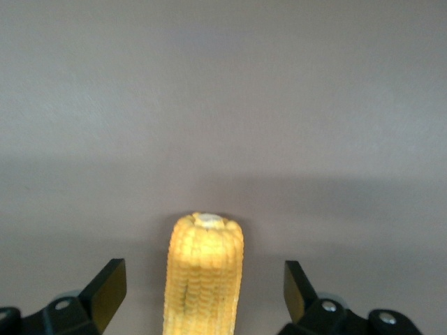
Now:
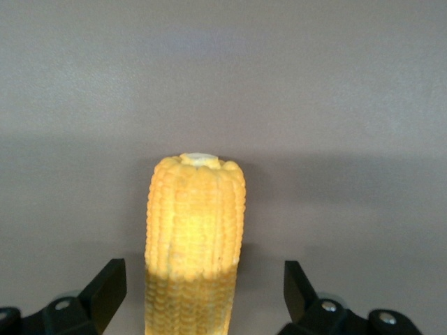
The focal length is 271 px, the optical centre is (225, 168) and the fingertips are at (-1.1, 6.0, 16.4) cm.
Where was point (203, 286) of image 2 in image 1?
[211, 321]
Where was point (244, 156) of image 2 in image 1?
[242, 213]
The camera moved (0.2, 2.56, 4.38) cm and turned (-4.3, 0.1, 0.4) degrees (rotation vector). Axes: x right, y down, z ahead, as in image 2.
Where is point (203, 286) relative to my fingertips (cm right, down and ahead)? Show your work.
Match in image 1: (211, 321)
Lens distortion: small
Without the rotation = (211, 321) rotated by (4.3, -0.1, -0.4) degrees = (212, 295)
Parallax in x = 212 − 203 = 9 px, too small to triangulate
Depth by eye ≈ 12.9 cm
Right of the camera = (x − centre x) × depth / focal length = (203 − 225) × 12.9 / 271 = -1.0 cm
Down from the camera = (y − centre y) × depth / focal length = (286 − 168) × 12.9 / 271 = 5.6 cm
Offset = (right, down, depth) − fingertips = (-1.0, 5.6, 12.9) − (-1.1, 6.0, 16.4) = (0.1, -0.4, -3.5) cm
Between the fingers? maybe
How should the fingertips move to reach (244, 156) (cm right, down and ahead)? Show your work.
Match in image 1: (242, 213)
Lens distortion: small
Without the rotation = (242, 213) rotated by (4.3, -0.1, -0.4) degrees = (242, 192)
Parallax in y = 192 − 156 = 36 px
Pixels from centre = 192 − 168 = 24 px
Depth = (focal length × move down − pixels from centre × move ahead) / parallax = (271 × 2.56 − 24 × 4.38) / 36 = (693.76 − 105.12) / 36 = 588.64 / 36 = 16.4 cm
Right of the camera = (x − centre x) × depth / focal length = (244 − 225) × 16.4 / 271 = 1.1 cm
Down from the camera = (y − centre y) × depth / focal length = (156 − 168) × 16.4 / 271 = -0.7 cm
Offset = (right, down, depth) − fingertips = (1.1, -0.7, 16.4) − (-1.1, 6.0, 16.4) = (2.2, -6.7, 0.0) cm
Between the fingers? no
